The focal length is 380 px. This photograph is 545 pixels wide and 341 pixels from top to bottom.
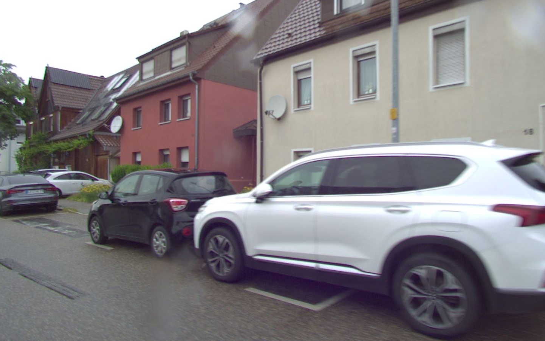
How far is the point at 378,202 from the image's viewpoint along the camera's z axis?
3.56 metres

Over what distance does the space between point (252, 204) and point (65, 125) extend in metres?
31.4

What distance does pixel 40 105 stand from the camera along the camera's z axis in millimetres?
33834

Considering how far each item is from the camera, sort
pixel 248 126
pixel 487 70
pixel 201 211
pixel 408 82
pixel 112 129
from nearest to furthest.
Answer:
pixel 201 211 < pixel 487 70 < pixel 408 82 < pixel 248 126 < pixel 112 129

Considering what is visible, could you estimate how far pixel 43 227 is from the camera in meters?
10.8

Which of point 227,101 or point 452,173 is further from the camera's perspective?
point 227,101

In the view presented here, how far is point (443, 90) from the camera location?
9082 mm

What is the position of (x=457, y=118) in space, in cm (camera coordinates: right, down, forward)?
(439, -120, 885)

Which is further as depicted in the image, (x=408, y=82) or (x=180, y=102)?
(x=180, y=102)

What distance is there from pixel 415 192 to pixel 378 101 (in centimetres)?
741

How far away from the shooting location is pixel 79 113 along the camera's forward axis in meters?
31.7

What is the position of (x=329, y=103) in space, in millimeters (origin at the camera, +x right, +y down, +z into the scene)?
(1751, -1990, 11527)

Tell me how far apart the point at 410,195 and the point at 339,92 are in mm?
8237

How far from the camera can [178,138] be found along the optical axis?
17753 millimetres

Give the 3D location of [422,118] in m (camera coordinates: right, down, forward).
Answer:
(3.80, -1.27, 9.42)

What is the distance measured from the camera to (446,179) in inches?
128

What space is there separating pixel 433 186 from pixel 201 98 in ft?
47.0

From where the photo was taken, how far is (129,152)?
2138 cm

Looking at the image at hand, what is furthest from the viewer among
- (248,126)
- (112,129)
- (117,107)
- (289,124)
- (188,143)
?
(117,107)

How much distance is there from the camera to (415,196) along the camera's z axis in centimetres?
339

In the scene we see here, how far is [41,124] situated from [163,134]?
71.3ft

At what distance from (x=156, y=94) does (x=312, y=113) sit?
10433mm

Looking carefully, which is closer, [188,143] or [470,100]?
[470,100]
